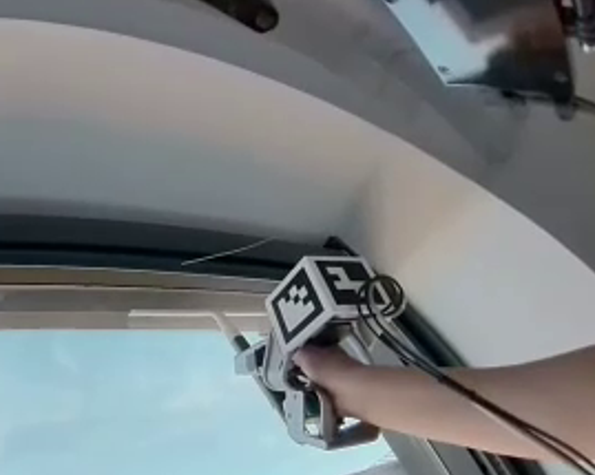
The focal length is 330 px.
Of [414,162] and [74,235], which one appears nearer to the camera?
[74,235]

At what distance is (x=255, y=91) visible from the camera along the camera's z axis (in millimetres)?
559

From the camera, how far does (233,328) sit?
1.473 ft

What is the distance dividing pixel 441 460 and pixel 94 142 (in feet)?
2.42

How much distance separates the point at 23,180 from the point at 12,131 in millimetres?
75

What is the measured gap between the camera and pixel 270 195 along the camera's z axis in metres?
0.68

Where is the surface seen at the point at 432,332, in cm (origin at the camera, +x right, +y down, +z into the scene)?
(25.6, 15.9, 64.6)

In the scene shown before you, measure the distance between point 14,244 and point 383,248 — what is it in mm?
689

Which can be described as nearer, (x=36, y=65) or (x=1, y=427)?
(x=1, y=427)

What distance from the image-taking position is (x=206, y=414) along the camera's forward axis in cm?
45.1

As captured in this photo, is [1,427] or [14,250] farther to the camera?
[14,250]

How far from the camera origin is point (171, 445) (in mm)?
373

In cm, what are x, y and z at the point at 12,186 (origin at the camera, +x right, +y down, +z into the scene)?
(-39.4, -10.8, 38.7)

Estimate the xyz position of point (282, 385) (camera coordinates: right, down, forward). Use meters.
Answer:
(-0.007, 0.132, 0.294)

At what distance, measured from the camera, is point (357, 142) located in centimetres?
73.2

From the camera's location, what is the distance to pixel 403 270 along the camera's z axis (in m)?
0.73

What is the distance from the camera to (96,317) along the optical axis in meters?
0.45

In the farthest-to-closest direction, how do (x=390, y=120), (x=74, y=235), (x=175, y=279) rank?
1. (x=390, y=120)
2. (x=175, y=279)
3. (x=74, y=235)

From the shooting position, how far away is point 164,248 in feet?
1.53

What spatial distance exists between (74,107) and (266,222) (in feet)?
1.35

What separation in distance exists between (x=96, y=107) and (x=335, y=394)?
1.534 ft

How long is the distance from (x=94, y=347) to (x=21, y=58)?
0.43 m

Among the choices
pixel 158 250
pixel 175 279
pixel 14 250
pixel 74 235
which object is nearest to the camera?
pixel 14 250
